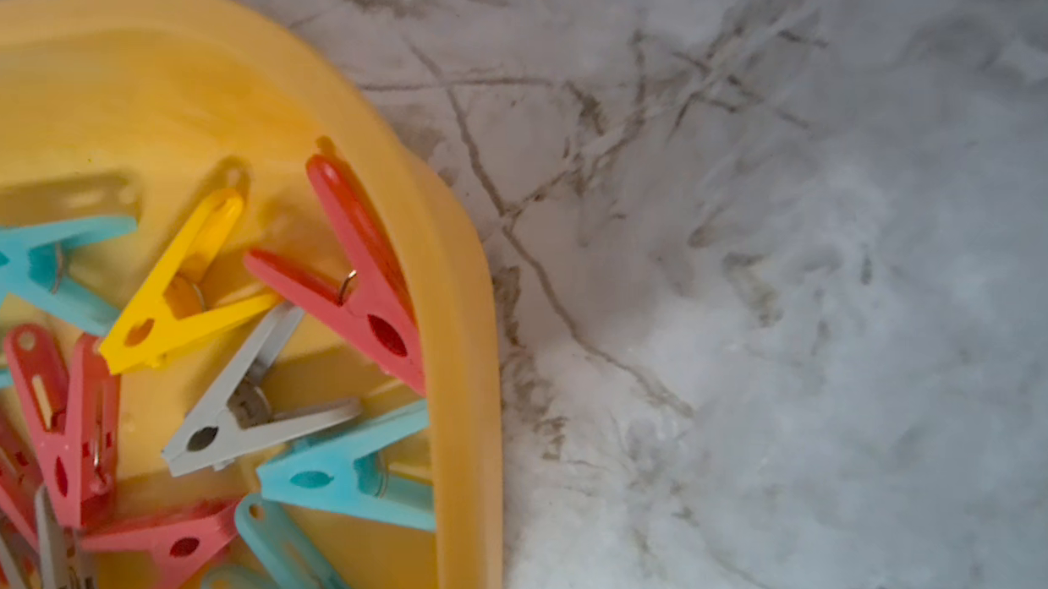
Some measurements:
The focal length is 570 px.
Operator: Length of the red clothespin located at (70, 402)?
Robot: 2.0 inches
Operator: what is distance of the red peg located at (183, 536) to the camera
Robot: 5.8 inches
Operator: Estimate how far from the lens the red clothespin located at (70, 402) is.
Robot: 5.9 inches
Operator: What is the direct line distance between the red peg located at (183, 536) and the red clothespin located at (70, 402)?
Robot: 1.7 inches
